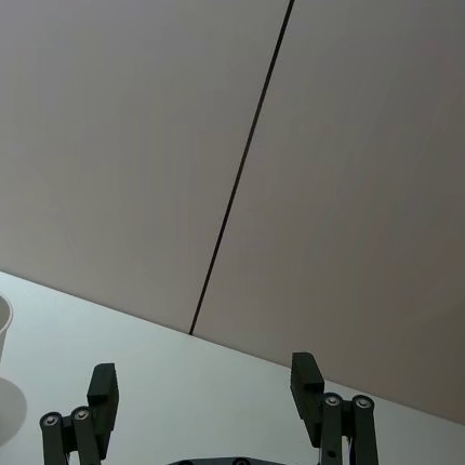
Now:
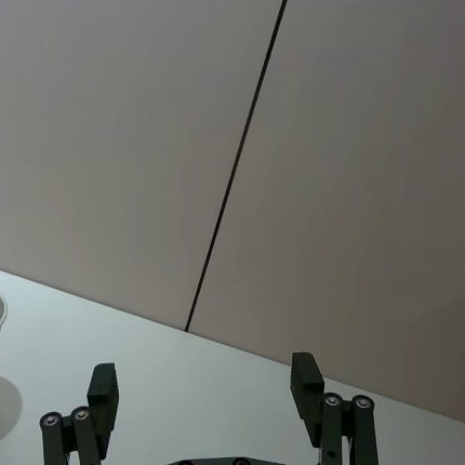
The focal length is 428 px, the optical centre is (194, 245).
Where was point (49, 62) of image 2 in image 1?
[54, 64]
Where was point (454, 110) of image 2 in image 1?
[461, 114]
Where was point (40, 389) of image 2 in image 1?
[44, 392]
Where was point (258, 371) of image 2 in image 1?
[263, 374]
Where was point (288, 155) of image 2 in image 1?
[293, 158]
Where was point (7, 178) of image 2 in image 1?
[11, 180]
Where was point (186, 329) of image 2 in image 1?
[190, 332]
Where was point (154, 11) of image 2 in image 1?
[159, 13]
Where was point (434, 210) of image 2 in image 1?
[440, 213]
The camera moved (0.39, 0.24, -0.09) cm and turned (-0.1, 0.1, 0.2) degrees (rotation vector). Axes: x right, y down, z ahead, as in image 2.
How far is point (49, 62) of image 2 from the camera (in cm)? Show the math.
Match in image 1: (54, 64)
Lens distortion: small
Without the rotation = (54, 64) rotated by (0.1, -0.1, -0.2) degrees = (52, 64)
Shift in x = 52 - 49 = 3 px, too small to triangulate
Depth by eye ≈ 43.7 cm
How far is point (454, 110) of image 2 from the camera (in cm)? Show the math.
Match in image 1: (461, 114)
Lens distortion: small
Without the rotation = (461, 114) rotated by (0.1, -0.1, -0.2) degrees = (460, 112)
Shift in x = 460 - 454 = 6 px, too small to triangulate
Depth by eye ≈ 36.7 cm
